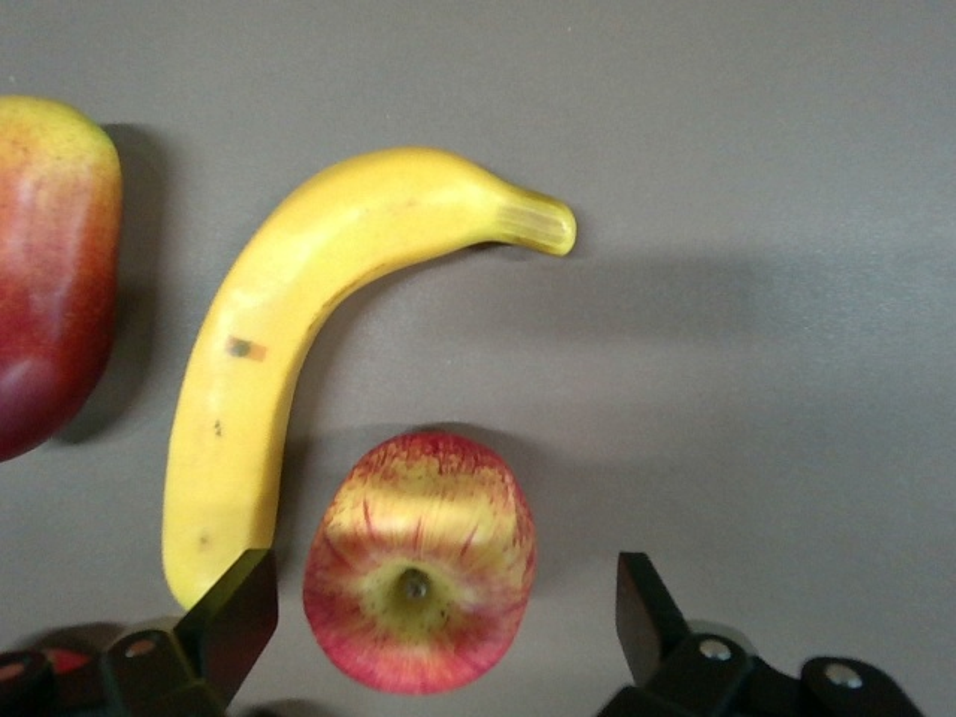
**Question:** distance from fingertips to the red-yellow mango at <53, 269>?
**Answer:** 151 mm

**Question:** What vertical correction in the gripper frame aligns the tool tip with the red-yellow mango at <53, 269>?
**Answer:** up by 90 mm

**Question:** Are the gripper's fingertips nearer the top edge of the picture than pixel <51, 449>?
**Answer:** no

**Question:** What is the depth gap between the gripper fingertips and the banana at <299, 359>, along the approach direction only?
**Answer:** 31 mm

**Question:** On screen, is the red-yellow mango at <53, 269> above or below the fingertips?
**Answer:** above

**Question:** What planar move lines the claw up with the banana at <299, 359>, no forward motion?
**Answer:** left by 50 mm, then up by 62 mm

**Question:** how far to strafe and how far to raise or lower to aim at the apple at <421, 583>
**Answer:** left by 7 mm, then up by 0 mm

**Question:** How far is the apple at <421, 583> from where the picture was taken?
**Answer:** 164 mm

